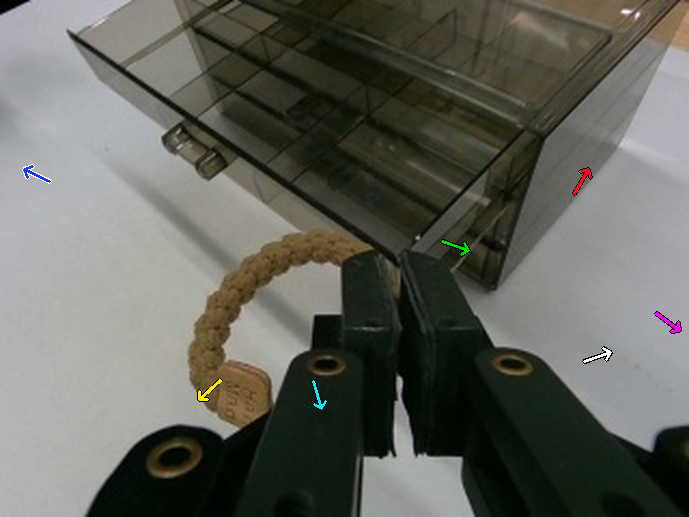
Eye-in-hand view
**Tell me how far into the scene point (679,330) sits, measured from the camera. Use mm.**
214

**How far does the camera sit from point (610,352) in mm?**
213

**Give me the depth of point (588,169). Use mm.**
246

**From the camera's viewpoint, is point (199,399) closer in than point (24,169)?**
Yes.

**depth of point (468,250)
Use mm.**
171

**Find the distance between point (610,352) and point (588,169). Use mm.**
96

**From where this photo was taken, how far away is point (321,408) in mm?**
62

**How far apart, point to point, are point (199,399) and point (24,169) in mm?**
234

